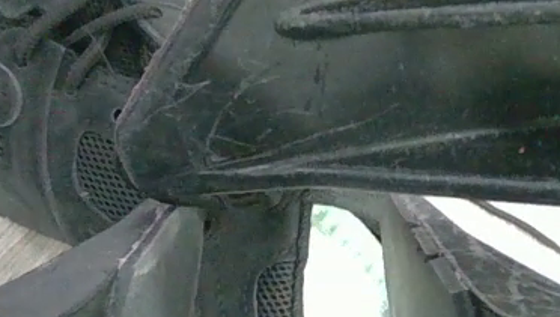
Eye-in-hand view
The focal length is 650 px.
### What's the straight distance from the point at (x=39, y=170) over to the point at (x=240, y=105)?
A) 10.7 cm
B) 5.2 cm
A

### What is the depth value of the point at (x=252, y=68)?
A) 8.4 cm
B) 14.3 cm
A

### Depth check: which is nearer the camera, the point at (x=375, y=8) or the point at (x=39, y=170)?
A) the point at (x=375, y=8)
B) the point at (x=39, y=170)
A

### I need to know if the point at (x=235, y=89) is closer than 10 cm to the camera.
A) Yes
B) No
A

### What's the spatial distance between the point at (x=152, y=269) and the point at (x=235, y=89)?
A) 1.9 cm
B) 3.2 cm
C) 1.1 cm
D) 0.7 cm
B

